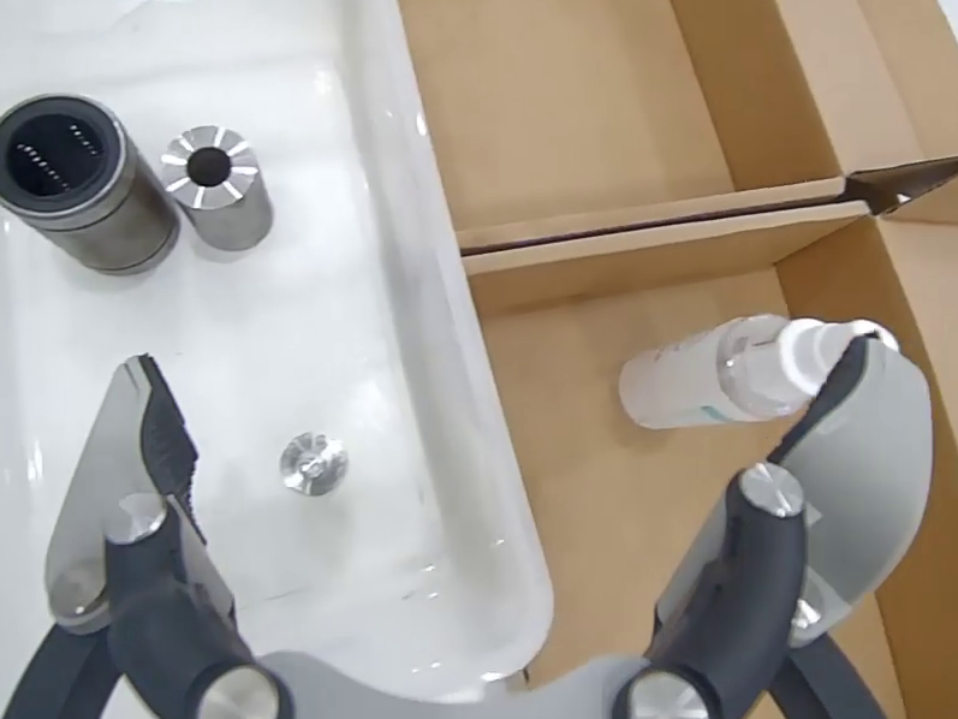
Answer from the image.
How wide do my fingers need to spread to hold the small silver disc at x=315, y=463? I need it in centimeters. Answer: 2.6 centimeters.
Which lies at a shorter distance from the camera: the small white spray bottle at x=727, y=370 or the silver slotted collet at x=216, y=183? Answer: The small white spray bottle.
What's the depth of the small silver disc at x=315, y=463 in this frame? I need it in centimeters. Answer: 22.1 centimeters.
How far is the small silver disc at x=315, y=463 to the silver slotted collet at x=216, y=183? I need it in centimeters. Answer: 12.6 centimeters.
